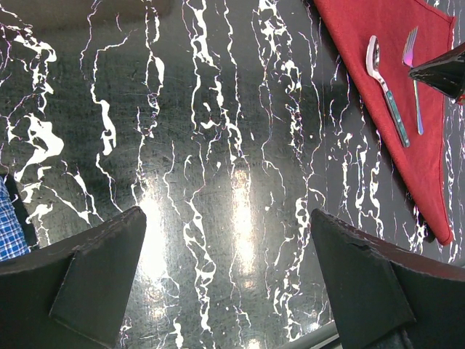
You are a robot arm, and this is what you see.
distance gripper fingertips→the blue checked cloth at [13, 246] (cm)?
Answer:
Distance is 17.6 cm.
